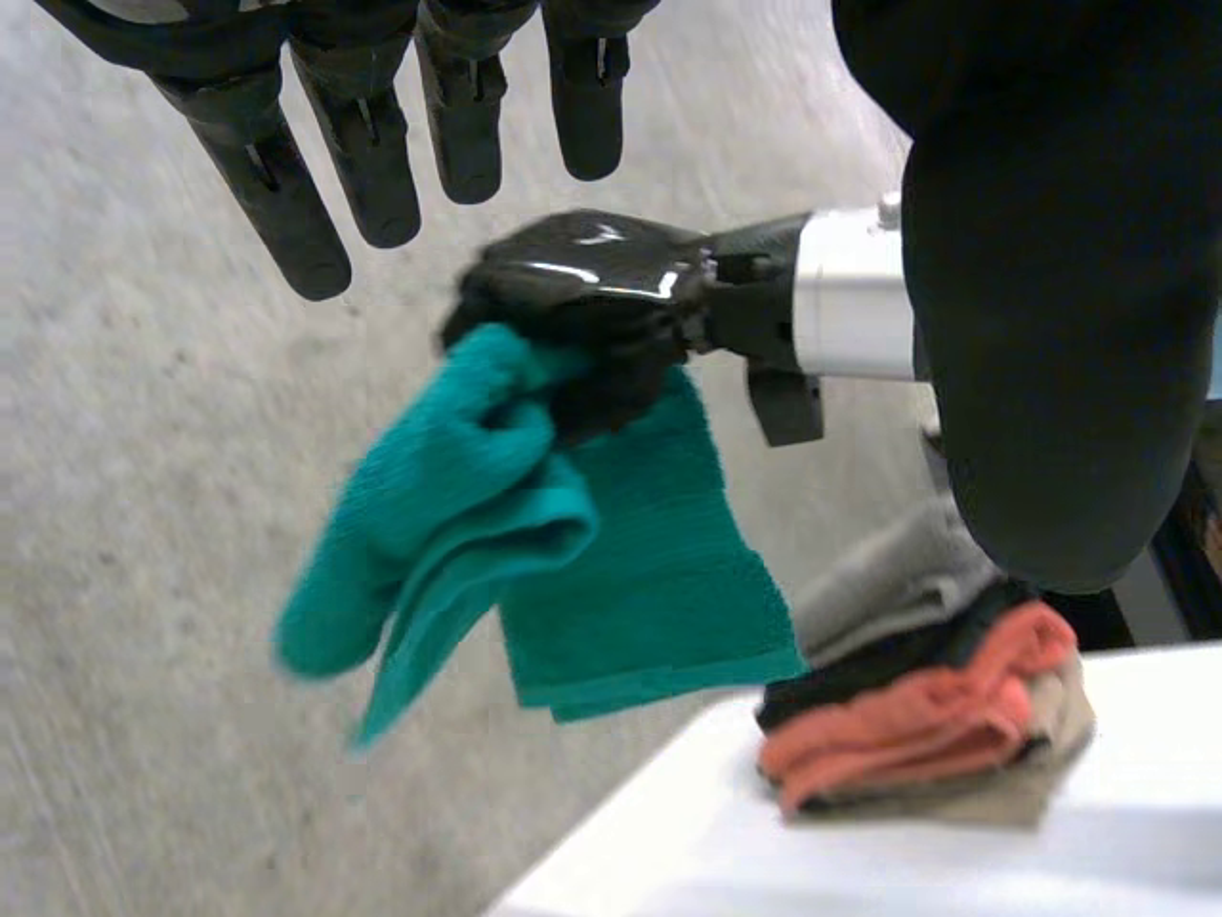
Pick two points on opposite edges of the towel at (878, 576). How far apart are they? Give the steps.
Actual span ≈ 7.8 cm
Edges: (858, 544), (910, 629)
Apparent span = √((910 − 858)² + (629 − 544)²) = 100 px
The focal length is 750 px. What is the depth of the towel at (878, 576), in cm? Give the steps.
Depth = focal length × actual span / apparent span = 750 × 7.8 / 100 = 58.5 cm
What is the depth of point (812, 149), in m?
1.75
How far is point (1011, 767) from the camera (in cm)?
52.4
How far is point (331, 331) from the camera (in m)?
0.77
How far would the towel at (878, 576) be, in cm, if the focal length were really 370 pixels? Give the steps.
Depth = focal length × actual span / apparent span = 370 × 7.8 / 100 = 28.9 cm
